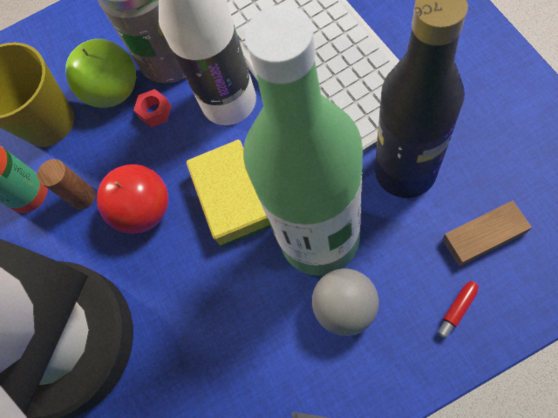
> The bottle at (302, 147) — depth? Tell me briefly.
I'd say 0.299 metres.
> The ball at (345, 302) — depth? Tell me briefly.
I'd say 0.437 metres.
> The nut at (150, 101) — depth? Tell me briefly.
I'd say 0.587 metres.
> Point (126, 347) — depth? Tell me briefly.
I'd say 0.489 metres.
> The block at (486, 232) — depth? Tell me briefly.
I'd say 0.482 metres.
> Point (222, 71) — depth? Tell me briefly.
I'd say 0.490 metres.
